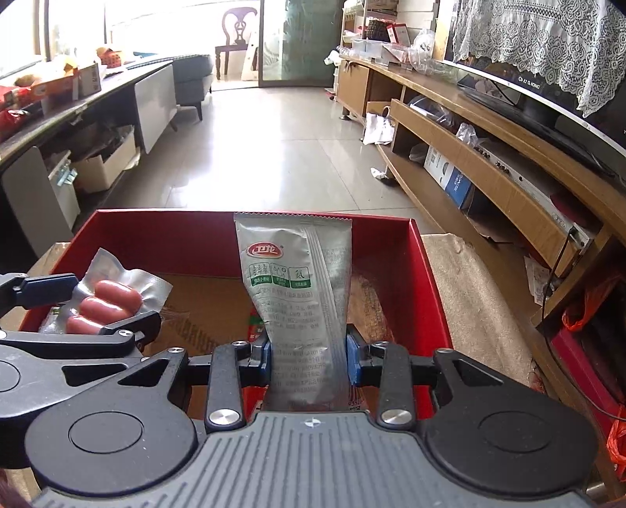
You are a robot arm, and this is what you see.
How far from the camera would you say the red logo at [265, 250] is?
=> Approx. 131 mm.
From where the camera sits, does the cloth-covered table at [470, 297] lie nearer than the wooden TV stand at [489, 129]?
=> Yes.
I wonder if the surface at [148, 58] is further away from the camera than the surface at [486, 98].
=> Yes.
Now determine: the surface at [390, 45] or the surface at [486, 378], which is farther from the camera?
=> The surface at [390, 45].
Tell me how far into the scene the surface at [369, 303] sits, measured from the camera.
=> Approx. 232 mm.
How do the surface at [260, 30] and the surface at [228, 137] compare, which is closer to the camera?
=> The surface at [228, 137].
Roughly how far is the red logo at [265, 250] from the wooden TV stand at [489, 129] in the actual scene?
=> Approx. 483 mm.
